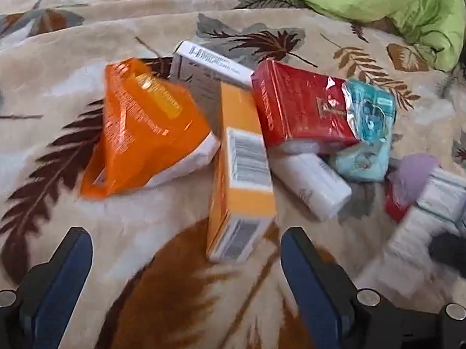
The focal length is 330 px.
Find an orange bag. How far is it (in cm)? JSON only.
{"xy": [141, 128], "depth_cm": 16.6}
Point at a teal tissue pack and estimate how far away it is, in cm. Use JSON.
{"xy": [367, 128], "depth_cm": 23.2}
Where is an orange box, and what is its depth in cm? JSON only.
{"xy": [242, 170], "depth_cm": 15.9}
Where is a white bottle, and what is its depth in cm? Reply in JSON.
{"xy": [314, 181], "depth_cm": 20.2}
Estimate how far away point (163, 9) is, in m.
0.361
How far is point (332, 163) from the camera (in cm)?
23.9
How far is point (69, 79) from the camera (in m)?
0.243
